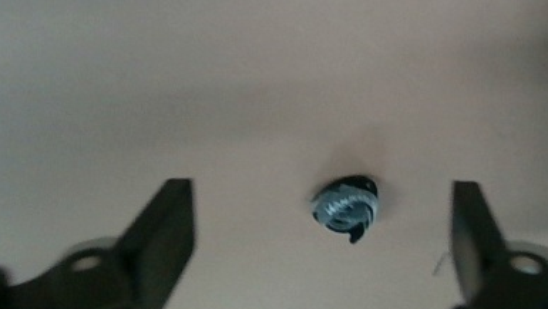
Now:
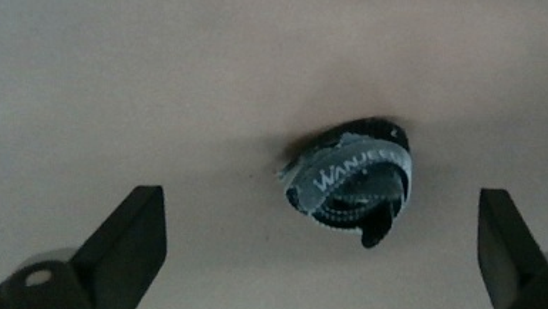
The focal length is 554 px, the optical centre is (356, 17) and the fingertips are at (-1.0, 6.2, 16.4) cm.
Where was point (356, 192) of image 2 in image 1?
[346, 216]
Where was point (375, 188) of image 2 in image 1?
[356, 215]
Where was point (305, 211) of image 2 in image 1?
[321, 223]
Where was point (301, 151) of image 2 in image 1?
[320, 191]
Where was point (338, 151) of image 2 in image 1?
[338, 194]
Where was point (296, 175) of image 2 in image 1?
[317, 204]
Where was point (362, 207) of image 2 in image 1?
[349, 223]
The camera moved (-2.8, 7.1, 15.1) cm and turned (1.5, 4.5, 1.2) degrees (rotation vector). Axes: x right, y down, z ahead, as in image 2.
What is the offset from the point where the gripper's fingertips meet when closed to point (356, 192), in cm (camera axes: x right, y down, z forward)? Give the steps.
Same point in image 1: (346, 216)
Lens distortion: small
Without the rotation = (346, 216) rotated by (-1.5, -4.5, -1.2) degrees = (306, 234)
Shift in x = 306 − 356 = -50 px
Pixels from centre = 306 − 356 = -50 px
Depth = (focal length × move right − pixels from centre × move ahead) / shift = (554 × (-2.8) − (-50) × 15.1) / (-50) = (-1551.2 − (-755)) / (-50) = -796.2 / (-50) = 15.9 cm
Right of the camera = (x − centre x) × depth / focal length = (356 − 356) × 15.9 / 554 = 0.0 cm
Down from the camera = (y − centre y) × depth / focal length = (192 − 17) × 15.9 / 554 = 5.0 cm
Offset = (right, down, depth) − fingertips = (0.0, 5.0, 15.9) − (-1.0, 6.2, 16.4) = (1.0, -1.2, -0.5) cm
Would closing now pinch that exact spot? maybe
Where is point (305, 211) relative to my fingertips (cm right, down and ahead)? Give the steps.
Same point in image 1: (321, 223)
Lens distortion: small
Without the rotation = (321, 223) rotated by (-1.5, -4.5, -1.2) degrees = (281, 243)
Shift in y = 243 − 211 = 32 px
Pixels from centre = 243 − 17 = 226 px
Depth = (focal length × move down − pixels from centre × move ahead) / shift = (554 × 7.1 − 226 × 15.1) / 32 = (3933.4 − 3412.6) / 32 = 520.8 / 32 = 16.3 cm
Right of the camera = (x − centre x) × depth / focal length = (305 − 356) × 16.3 / 554 = -1.5 cm
Down from the camera = (y − centre y) × depth / focal length = (211 − 17) × 16.3 / 554 = 5.7 cm
Offset = (right, down, depth) − fingertips = (-1.5, 5.7, 16.3) − (-1.0, 6.2, 16.4) = (-0.5, -0.5, -0.1) cm
Would closing now pinch that exact spot? yes
